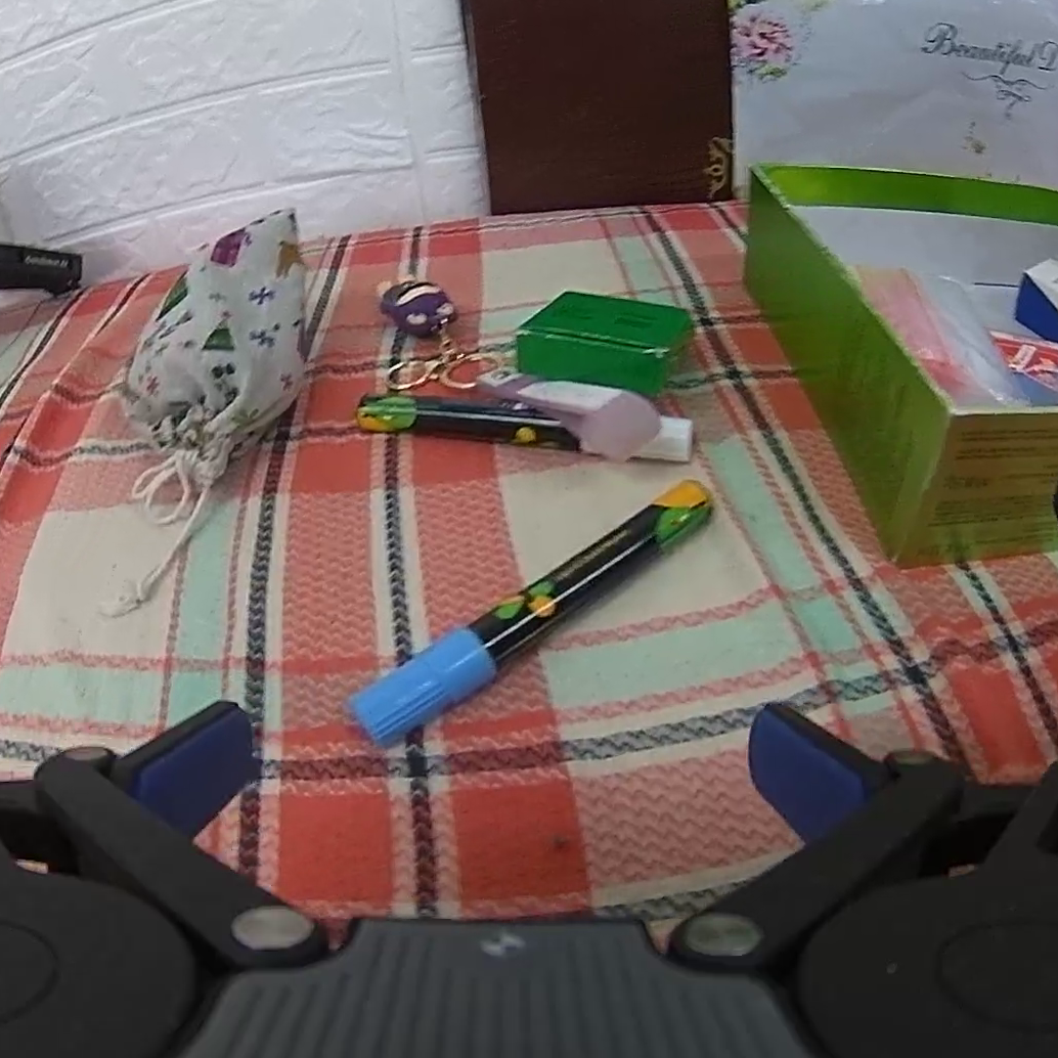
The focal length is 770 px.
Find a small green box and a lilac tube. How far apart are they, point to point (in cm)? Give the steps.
Small green box: pixel (605, 343), depth ≈ 27.6 cm
Lilac tube: pixel (605, 414), depth ≈ 26.0 cm
Offset in the image plane ≈ 3.0 cm
Depth offset = 27.6 - 26.0 = 1.6 cm
Total distance = sqrt(offset in the image plane^2 + depth offset^2) = sqrt(3.0^2 + 1.6^2) = 3.4 cm
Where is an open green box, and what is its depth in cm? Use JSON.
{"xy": [907, 363], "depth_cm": 21.1}
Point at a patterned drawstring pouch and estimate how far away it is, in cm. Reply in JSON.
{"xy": [226, 343], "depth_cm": 28.5}
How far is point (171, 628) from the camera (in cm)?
24.7
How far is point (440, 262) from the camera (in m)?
0.43
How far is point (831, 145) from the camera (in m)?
0.46
